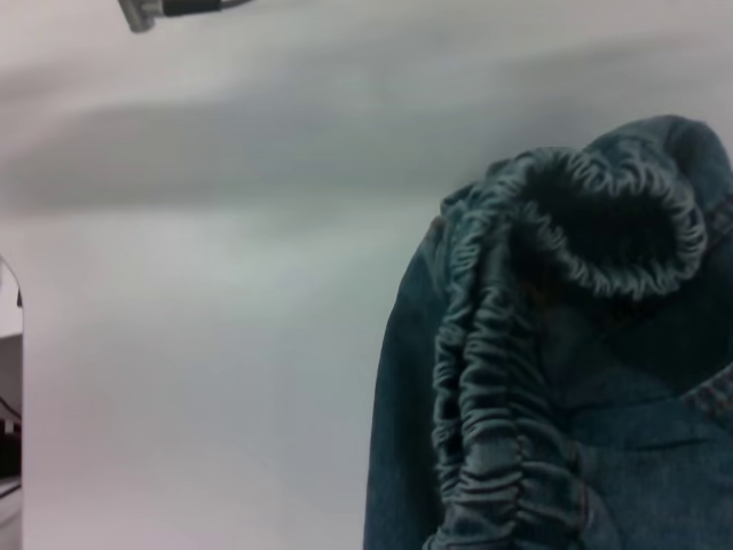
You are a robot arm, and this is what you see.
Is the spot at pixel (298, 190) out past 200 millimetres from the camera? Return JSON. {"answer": true}
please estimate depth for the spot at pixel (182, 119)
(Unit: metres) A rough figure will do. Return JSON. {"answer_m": 0.35}
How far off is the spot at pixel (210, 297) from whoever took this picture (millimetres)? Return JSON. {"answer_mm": 309}
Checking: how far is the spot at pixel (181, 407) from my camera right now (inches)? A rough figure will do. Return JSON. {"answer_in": 11}
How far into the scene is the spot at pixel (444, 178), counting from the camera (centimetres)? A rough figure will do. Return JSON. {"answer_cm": 31}
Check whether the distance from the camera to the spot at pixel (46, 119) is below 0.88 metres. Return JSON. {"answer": true}
